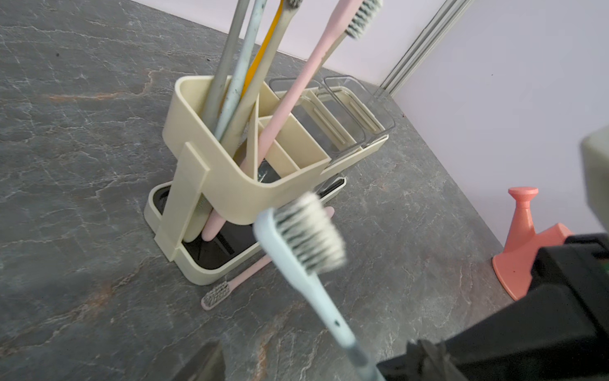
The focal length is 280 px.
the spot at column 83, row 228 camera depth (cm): 19
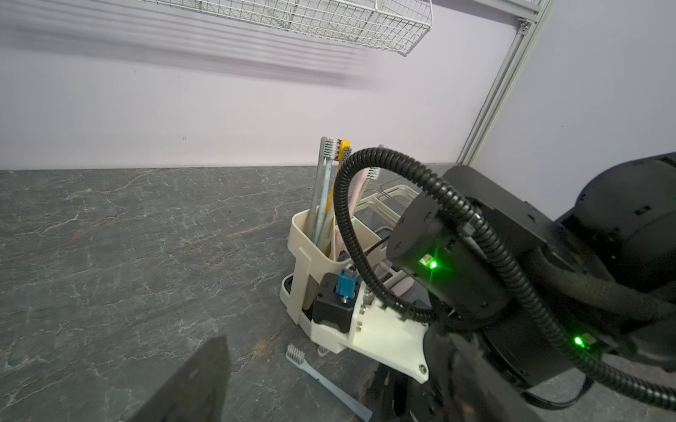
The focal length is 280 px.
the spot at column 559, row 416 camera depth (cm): 33
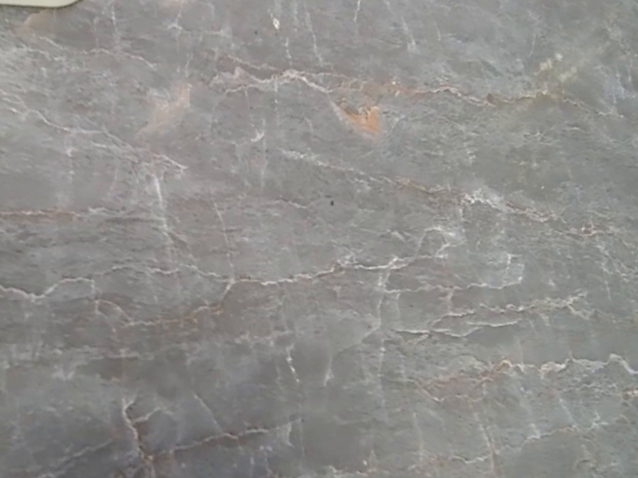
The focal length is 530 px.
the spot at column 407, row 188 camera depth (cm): 22
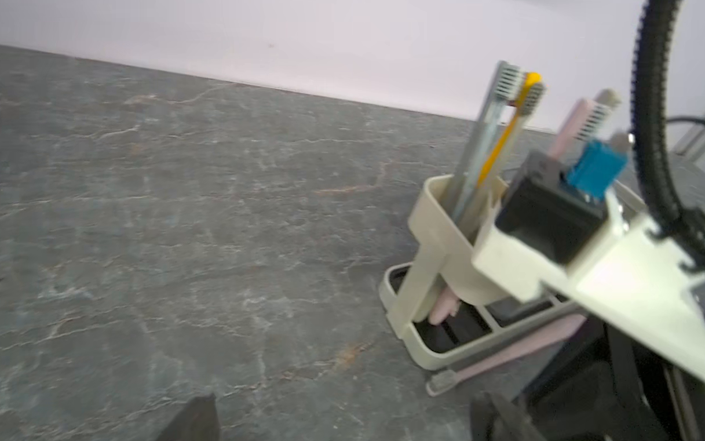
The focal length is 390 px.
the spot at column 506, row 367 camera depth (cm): 33
